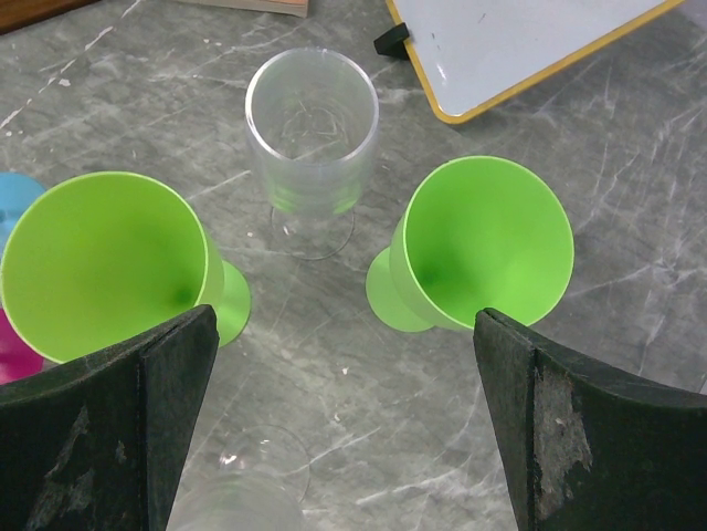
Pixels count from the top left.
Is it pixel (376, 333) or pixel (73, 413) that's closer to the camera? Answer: pixel (73, 413)
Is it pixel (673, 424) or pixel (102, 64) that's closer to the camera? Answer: pixel (673, 424)
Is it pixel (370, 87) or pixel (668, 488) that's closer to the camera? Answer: pixel (668, 488)
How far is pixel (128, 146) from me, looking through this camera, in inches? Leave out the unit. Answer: 14.0
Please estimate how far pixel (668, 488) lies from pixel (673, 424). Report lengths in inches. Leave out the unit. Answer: 0.5
